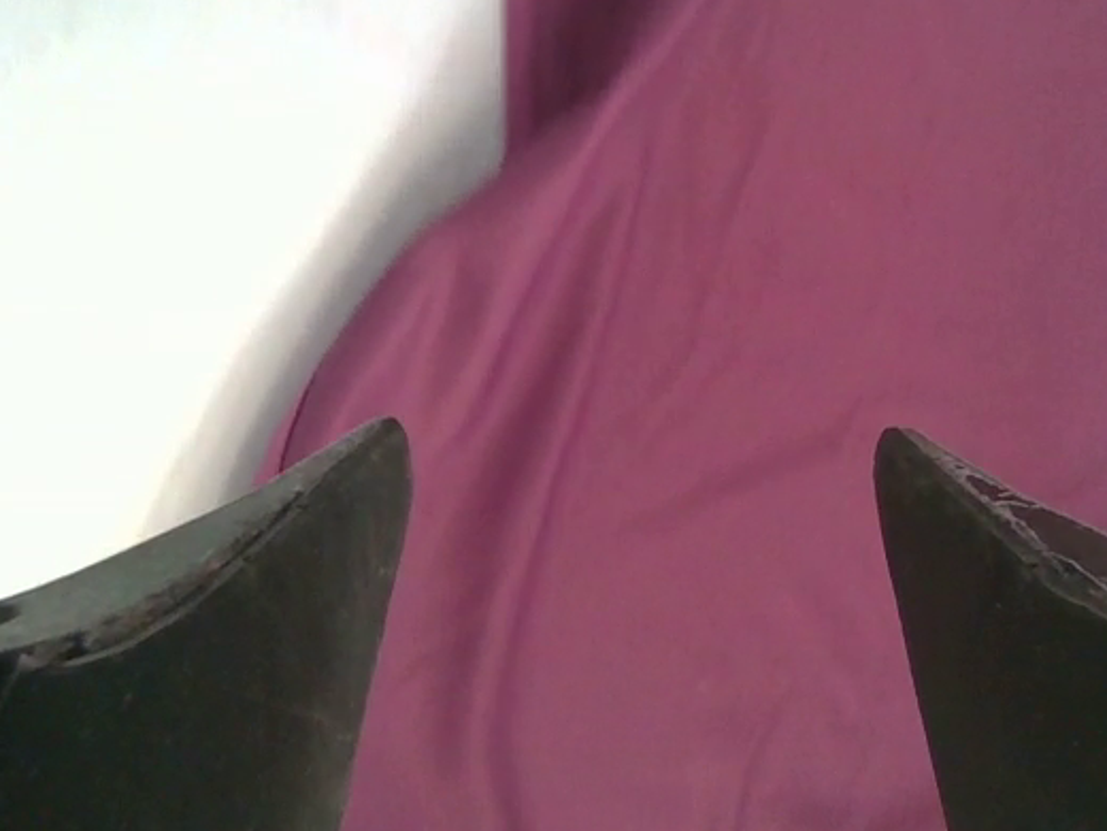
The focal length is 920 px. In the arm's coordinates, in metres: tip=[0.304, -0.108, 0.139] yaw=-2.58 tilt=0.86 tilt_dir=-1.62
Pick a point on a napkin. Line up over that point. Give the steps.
Napkin: at (805, 318)
Going straight down, the gripper lands at: (385, 327)
Error right in the image: about 0.159 m
Error up in the image: about -0.015 m
Image right, in the arm's axes = (cos(yaw), sin(yaw)) = (cos(-2.58), sin(-2.58)) = (-0.846, -0.533)
Image up, in the arm's axes = (-sin(yaw), cos(yaw)) = (0.533, -0.846)
Move = error right * image right + error up * image up = 0.159 * (-0.846, -0.533) + (-0.015) * (0.533, -0.846) = (-0.143, -0.072) m
New position = tip + move = (0.304, -0.108) + (-0.143, -0.072) = (0.161, -0.180) m
Distance to move = sqrt((-0.143)^2 + (-0.072)^2) = 0.160 m
Lined up before the move (within 0.02 m)? 0.160 >= 0.02, so no
